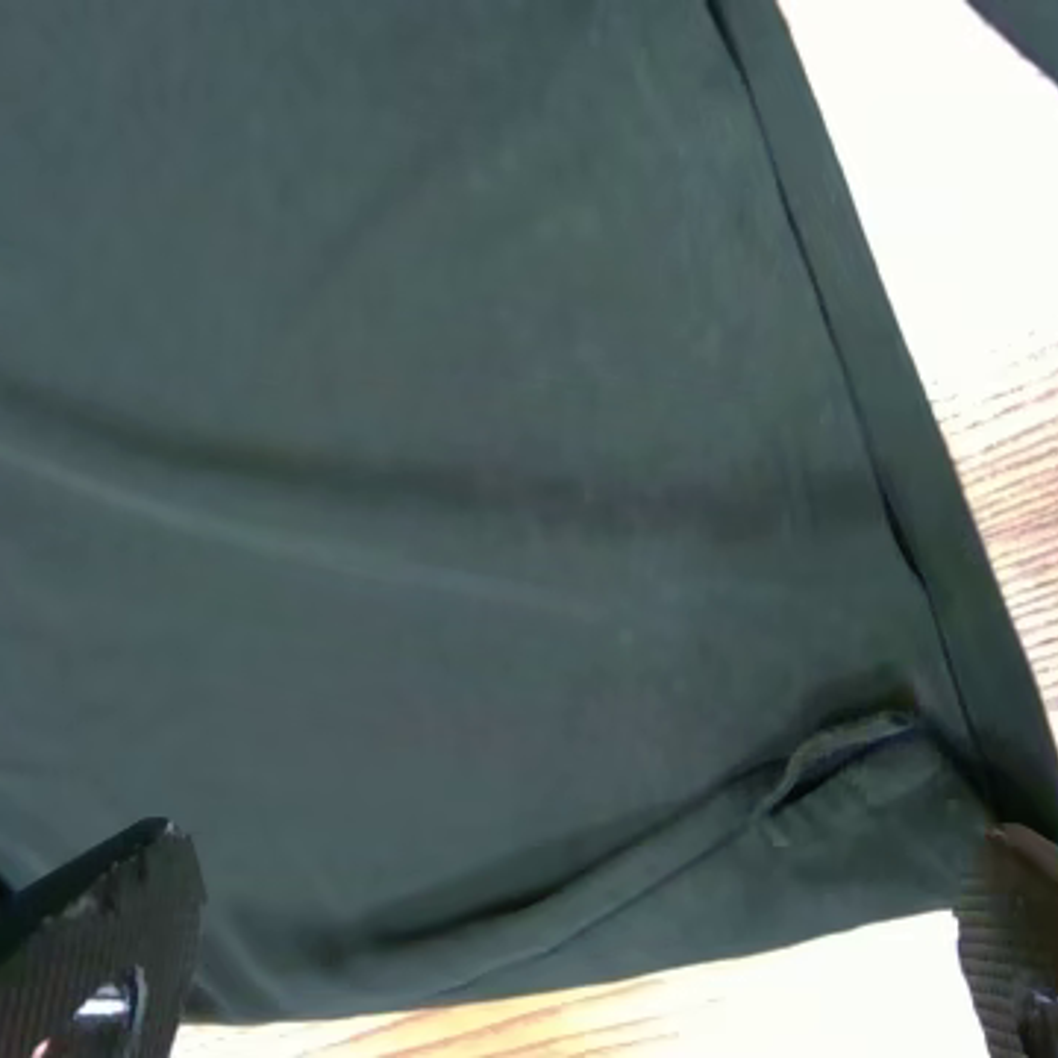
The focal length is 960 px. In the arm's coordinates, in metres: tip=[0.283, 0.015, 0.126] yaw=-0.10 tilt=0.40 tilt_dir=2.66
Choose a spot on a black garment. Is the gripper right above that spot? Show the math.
Black garment: pixel (301, 480)
Going straight down, the gripper lands at: (801, 525)
Offset right in the picture ~ -0.139 m
Offset up in the picture ~ -0.004 m
Picture right, in the arm's axes = (cos(yaw), sin(yaw)) = (cos(-0.10), sin(-0.10)) = (0.995, -0.100)
Picture up, in the arm's axes = (-sin(yaw), cos(yaw)) = (0.100, 0.995)
Move = offset right * picture right + offset up * picture up = -0.139 * (0.995, -0.100) + (-0.004) * (0.100, 0.995) = (-0.139, 0.010) m
Target = tip + move = (0.283, 0.015) + (-0.139, 0.010) = (0.144, 0.025) m
Distance to move = sqrt((-0.139)**2 + 0.010**2) = 0.139 m
Lined up (within 0.02 m)? 0.139 >= 0.02, so no
